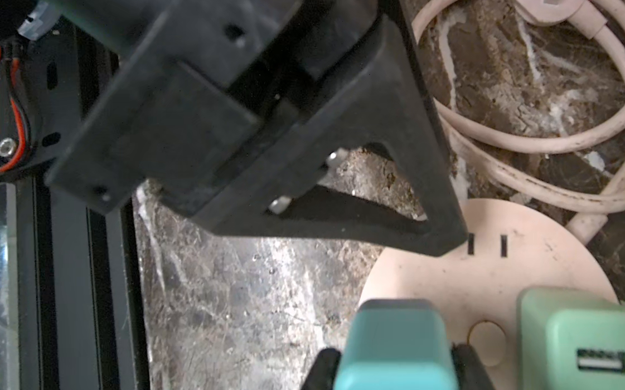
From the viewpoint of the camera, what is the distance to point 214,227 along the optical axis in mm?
103

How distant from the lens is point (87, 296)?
0.725 feet

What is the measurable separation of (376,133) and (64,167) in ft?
0.200

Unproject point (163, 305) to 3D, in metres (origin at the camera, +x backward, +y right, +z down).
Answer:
(-0.210, -0.068, 0.049)

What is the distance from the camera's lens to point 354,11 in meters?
0.074

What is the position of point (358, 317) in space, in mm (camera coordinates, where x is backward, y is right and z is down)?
(-102, 13, 30)

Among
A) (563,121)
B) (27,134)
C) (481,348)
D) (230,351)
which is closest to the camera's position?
(481,348)

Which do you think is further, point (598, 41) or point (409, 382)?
point (598, 41)

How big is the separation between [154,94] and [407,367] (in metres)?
0.068

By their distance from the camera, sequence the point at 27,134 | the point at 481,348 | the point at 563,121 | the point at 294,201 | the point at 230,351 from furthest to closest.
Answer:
1. the point at 27,134
2. the point at 230,351
3. the point at 563,121
4. the point at 481,348
5. the point at 294,201

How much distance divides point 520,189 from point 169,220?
0.565 feet

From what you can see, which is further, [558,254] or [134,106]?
[558,254]

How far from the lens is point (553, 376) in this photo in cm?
8.8

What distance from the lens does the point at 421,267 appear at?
14.3 cm

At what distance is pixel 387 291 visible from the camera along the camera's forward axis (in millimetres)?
147

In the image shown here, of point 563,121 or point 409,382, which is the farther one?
point 563,121

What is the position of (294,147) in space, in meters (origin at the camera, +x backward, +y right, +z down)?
(-0.085, -0.003, -0.010)

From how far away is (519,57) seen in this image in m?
0.168

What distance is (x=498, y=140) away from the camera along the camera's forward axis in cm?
16.1

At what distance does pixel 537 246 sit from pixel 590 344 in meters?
0.051

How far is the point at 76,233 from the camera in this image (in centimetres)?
22.9

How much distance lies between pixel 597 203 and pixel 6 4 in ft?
0.989

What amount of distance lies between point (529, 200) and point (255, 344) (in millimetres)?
142
